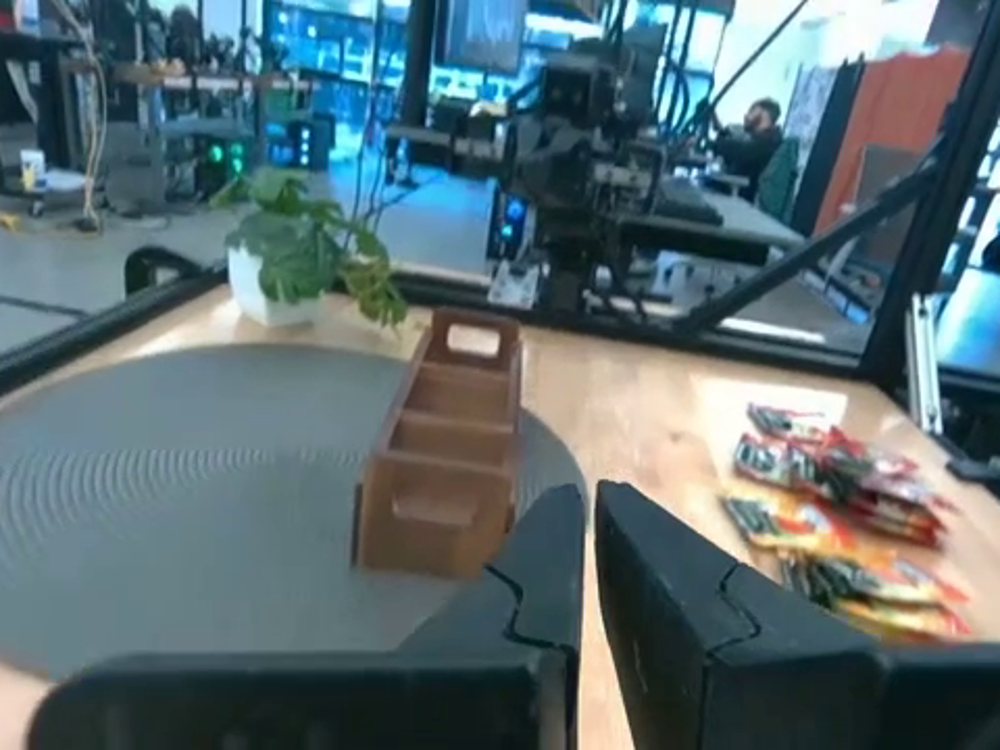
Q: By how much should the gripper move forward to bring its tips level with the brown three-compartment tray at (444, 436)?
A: 24.6 cm
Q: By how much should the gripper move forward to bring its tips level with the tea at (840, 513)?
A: 31.1 cm
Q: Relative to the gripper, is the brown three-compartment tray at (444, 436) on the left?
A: yes
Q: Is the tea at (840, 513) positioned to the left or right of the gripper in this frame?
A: right
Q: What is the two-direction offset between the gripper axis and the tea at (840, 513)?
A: right: 21.0 cm, then down: 18.9 cm
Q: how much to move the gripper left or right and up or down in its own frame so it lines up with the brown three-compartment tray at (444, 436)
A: left: 5.3 cm, then down: 10.1 cm
